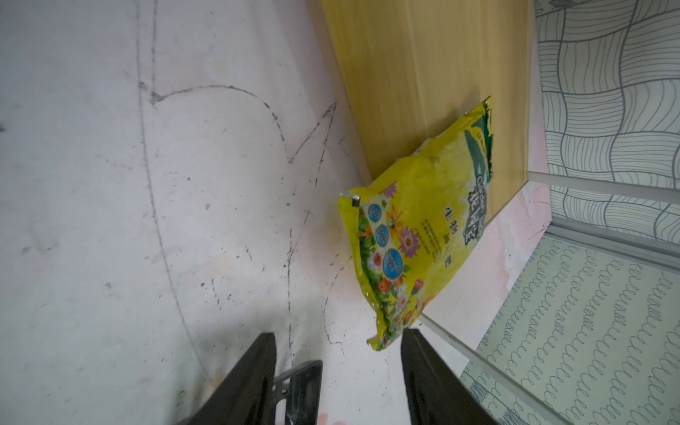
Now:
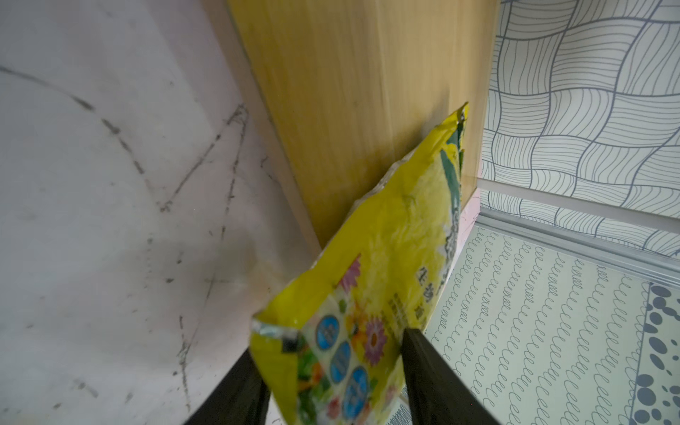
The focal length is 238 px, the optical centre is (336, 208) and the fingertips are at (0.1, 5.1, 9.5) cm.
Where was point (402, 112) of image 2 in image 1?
[434, 105]
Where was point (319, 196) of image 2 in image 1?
[375, 158]
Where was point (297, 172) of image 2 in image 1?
[361, 137]
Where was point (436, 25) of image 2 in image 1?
[461, 44]
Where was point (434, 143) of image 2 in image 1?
[460, 126]
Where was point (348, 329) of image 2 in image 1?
[387, 220]
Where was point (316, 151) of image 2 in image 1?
[373, 126]
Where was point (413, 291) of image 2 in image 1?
[441, 222]
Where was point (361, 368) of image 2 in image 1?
[396, 252]
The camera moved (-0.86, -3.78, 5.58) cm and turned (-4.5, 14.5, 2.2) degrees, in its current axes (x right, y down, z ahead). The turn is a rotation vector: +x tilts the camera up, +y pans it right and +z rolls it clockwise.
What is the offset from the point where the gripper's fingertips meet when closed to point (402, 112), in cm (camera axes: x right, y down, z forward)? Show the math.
In image 1: (434, 105)
Lens distortion: small
With the camera's turn undone = (434, 105) rotated by (4.5, -14.5, -2.2) degrees = (367, 87)
Parallax in x = 367 - 402 = -35 px
Pixels from centre = 367 - 336 = 31 px
Depth = (focal length × move right - pixels from centre × move ahead) / parallax = (238 × (-0.86) - 31 × 5.58) / (-35) = (-204.68 - 172.98) / (-35) = -377.66 / (-35) = 10.8 cm
Right of the camera ≈ 3.0 cm
Down from the camera ≈ -4.0 cm
From the fingertips = (right, down, depth) - fingertips = (3.0, -4.0, 10.8) - (0.1, 5.1, 9.5) = (2.9, -9.1, 1.3) cm
Between the fingers? no
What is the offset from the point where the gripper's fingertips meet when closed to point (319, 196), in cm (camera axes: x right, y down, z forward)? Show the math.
In image 1: (375, 158)
Lens distortion: small, but non-square pixels can throw off triangulation
Estimated depth ≈ 8.5 cm
Right of the camera = (x - centre x) × depth / focal length = (319 - 336) × 8.5 / 238 = -0.6 cm
Down from the camera = (y - centre y) × depth / focal length = (196 - 208) × 8.5 / 238 = -0.4 cm
From the fingertips = (right, down, depth) - fingertips = (-0.6, -0.4, 8.5) - (0.1, 5.1, 9.5) = (-0.7, -5.5, -1.0) cm
Between the fingers? no
